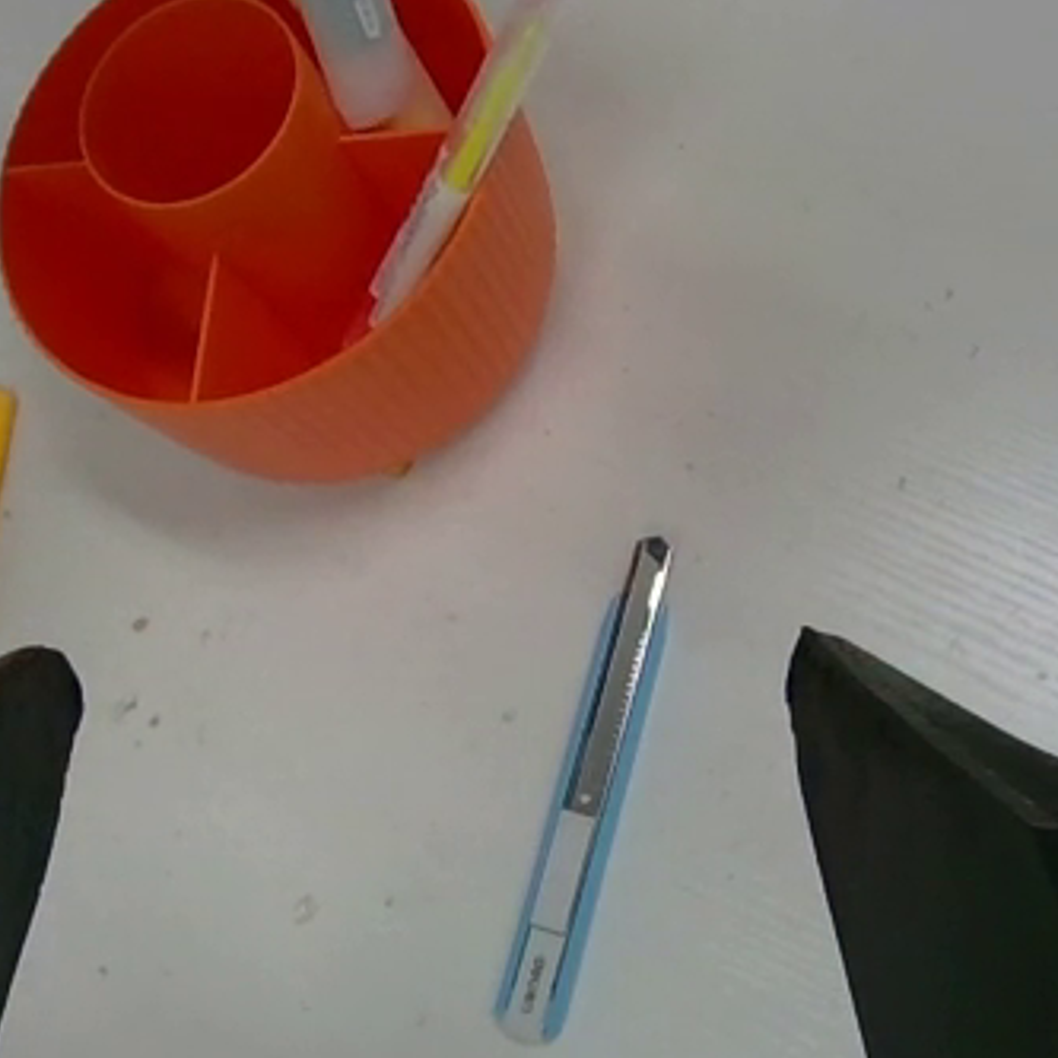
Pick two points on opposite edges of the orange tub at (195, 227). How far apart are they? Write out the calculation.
Actual size: about 16.1 cm
Edge pixels: (40, 76), (504, 389)
Size in the image = sqrt((504 - 40)^2 + (389 - 76)^2) = 560 px
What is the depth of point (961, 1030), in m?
0.099
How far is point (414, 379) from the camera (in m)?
0.332
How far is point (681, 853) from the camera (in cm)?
34.2
